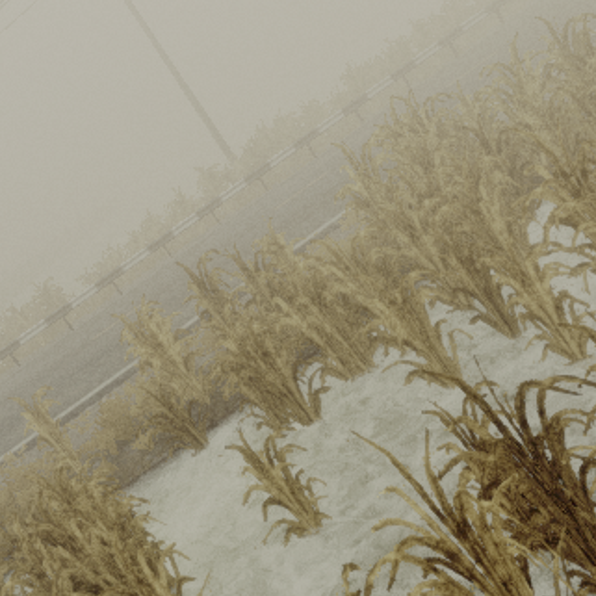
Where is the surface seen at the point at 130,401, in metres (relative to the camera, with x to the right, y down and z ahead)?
(-3.01, 1.83, 10.48)

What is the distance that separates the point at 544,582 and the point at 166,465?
5230mm

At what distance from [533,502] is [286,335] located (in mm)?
5396

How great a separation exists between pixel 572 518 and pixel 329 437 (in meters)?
3.73

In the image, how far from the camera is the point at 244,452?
5.65 m

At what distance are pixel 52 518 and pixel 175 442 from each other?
2801 mm

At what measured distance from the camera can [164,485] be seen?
329 inches

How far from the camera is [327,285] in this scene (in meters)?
7.39

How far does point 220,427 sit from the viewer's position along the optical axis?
28.2 feet

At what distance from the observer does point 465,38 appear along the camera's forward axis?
73.4 ft

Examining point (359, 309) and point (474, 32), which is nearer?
point (359, 309)

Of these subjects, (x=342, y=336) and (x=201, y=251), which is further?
(x=201, y=251)

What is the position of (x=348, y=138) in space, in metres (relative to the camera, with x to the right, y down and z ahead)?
(1.49, -5.12, 18.97)

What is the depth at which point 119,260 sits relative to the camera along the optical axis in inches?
878

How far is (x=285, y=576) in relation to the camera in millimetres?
6058

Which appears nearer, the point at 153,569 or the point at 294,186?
the point at 153,569

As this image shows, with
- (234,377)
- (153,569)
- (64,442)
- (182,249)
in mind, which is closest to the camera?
(153,569)

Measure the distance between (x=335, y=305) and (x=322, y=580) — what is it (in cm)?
281

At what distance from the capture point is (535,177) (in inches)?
375

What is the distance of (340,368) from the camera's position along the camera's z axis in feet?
25.3

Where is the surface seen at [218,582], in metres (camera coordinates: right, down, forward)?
(-0.89, 2.92, 6.54)

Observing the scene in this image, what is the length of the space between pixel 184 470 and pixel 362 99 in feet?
49.6

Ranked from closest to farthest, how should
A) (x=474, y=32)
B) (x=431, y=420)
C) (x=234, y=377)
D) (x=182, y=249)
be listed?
(x=431, y=420)
(x=234, y=377)
(x=182, y=249)
(x=474, y=32)
